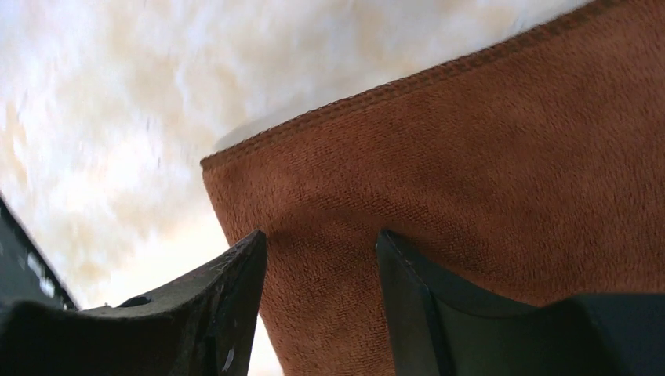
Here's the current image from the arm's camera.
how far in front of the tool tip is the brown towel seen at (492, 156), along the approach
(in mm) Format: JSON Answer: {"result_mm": 14}
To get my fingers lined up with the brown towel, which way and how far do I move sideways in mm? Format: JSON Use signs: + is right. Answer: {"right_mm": 66}
